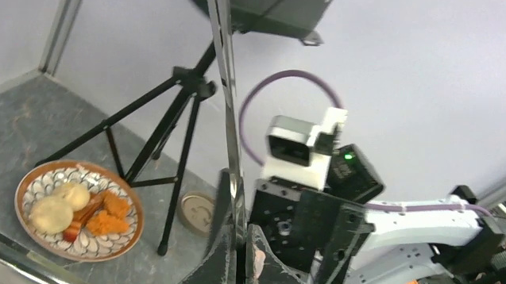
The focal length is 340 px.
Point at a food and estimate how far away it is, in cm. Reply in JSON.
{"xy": [52, 213], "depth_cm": 52.1}
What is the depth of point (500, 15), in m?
0.624
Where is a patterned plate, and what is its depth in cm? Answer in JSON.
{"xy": [92, 248], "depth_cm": 56.5}
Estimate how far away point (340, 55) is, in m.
0.702
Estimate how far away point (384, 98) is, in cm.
73.8
